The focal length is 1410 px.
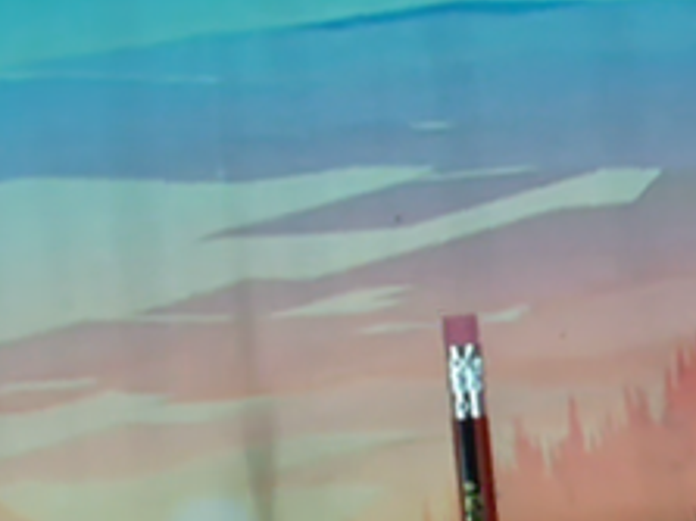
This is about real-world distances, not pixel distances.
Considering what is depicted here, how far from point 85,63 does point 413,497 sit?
0.132 metres

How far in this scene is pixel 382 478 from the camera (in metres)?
0.333

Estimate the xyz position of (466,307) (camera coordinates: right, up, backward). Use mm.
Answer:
(28, -11, -334)

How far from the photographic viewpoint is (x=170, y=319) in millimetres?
345

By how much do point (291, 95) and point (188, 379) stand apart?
0.073 m

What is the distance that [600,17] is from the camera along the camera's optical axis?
335 mm

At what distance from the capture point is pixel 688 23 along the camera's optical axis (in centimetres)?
33.1

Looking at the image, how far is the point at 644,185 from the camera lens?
330 millimetres

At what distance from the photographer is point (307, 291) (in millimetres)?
340

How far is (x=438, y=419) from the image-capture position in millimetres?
332

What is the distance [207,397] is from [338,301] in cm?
3.9

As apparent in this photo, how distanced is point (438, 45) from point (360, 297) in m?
0.064

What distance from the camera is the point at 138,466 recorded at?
0.343 m

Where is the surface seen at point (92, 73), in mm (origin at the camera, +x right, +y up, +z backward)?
(-62, 45, -353)

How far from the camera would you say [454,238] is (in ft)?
1.102

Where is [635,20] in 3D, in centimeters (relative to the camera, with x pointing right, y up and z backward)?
(6.8, 5.8, -33.3)
